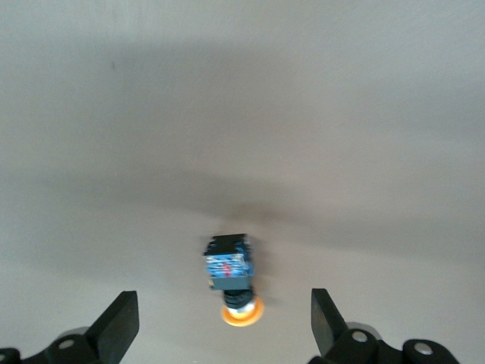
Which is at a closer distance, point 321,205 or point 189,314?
point 321,205

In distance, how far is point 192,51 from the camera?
20.2 centimetres

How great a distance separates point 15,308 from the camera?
37.3cm

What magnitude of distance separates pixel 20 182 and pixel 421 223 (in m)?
0.360

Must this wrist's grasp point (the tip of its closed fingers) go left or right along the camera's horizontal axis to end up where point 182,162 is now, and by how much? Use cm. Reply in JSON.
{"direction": "left", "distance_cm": 4.0}

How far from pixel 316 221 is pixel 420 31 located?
0.147 meters

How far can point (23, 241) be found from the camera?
31.6cm

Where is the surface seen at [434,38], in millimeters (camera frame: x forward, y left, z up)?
(174, -113, 88)

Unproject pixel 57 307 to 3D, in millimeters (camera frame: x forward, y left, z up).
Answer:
(356, 229, -151)

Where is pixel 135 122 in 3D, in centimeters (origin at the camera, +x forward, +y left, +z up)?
(23.3, 8.7, 4.9)

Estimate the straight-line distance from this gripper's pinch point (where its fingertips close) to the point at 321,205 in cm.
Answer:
11.1

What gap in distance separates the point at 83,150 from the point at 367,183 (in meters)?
0.236

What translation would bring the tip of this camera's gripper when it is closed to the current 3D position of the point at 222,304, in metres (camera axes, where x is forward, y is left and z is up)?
(0.140, 0.012, -0.062)

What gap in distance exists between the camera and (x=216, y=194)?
0.248 metres

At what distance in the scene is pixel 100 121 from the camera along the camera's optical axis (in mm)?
237

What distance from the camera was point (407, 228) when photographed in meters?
0.231

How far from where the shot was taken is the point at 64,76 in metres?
0.226

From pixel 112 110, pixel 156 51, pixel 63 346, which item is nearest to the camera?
pixel 63 346

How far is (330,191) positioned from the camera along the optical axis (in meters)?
0.229

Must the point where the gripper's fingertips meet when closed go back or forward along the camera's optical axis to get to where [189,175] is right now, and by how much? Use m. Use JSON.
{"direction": "forward", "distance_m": 0.081}

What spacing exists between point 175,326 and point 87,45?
291mm

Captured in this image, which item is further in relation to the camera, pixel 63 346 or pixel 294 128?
pixel 294 128

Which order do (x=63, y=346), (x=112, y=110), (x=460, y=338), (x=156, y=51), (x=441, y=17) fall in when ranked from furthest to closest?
(x=460, y=338), (x=112, y=110), (x=156, y=51), (x=441, y=17), (x=63, y=346)

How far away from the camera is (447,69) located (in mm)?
180

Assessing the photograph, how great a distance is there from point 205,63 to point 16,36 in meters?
0.147

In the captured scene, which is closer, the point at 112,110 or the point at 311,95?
the point at 311,95

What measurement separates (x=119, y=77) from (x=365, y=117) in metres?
0.182
